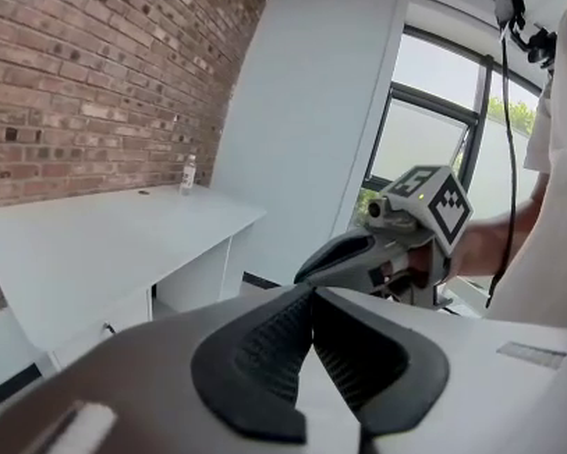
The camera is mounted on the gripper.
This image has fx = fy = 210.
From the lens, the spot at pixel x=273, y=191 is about 62.8in away.
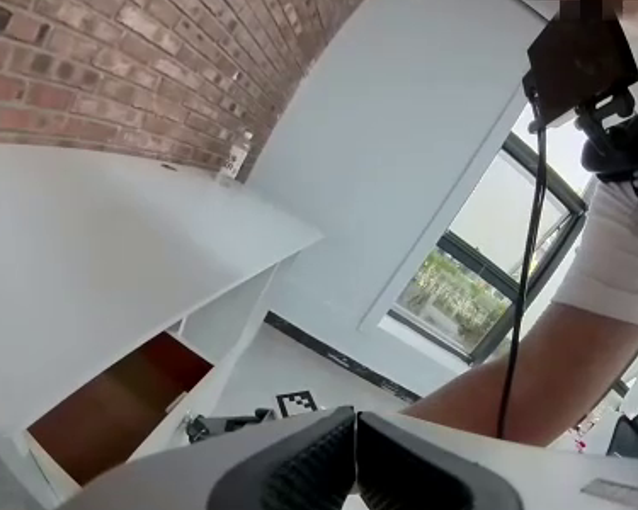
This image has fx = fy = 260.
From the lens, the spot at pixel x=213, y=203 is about 29.1in away.
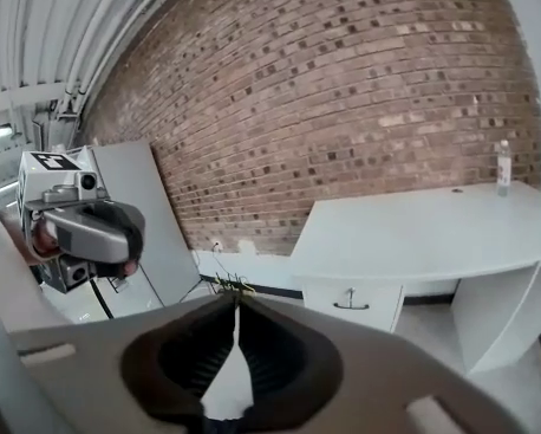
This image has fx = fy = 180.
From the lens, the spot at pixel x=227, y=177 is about 47.2in away.
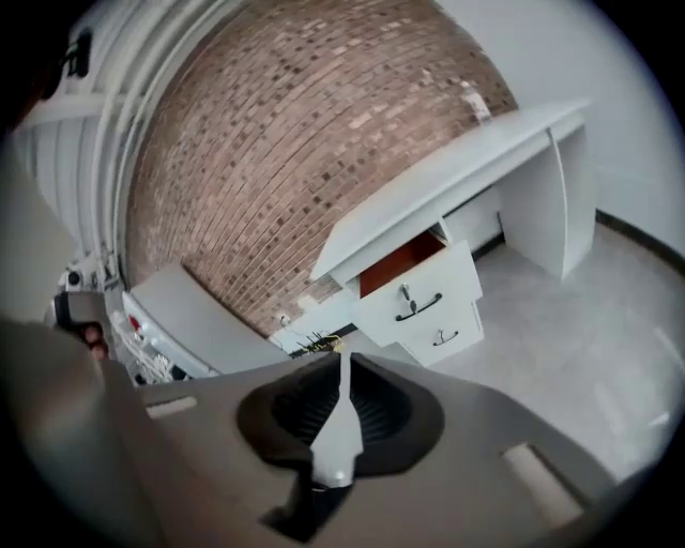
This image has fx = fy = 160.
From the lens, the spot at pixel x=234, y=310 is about 53.4in away.
